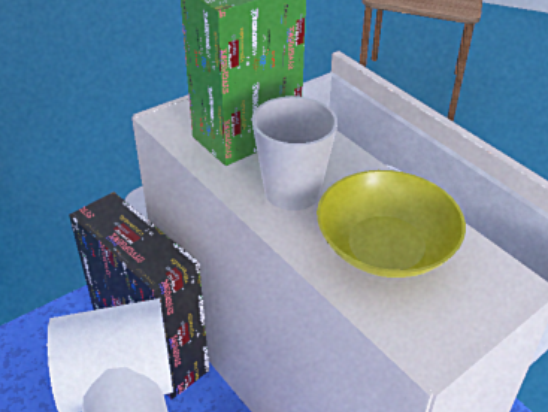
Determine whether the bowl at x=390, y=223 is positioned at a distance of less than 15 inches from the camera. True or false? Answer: false
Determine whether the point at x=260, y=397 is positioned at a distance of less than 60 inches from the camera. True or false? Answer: true
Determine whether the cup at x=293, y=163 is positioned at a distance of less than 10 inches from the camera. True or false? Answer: false
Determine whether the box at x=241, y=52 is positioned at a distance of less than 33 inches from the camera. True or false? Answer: true
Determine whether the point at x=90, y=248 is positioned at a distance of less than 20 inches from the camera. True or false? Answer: false
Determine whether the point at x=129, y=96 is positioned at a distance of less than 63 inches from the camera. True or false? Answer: false
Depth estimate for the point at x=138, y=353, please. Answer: That's 20.6 inches.
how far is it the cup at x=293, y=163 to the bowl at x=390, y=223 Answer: 4.4 inches
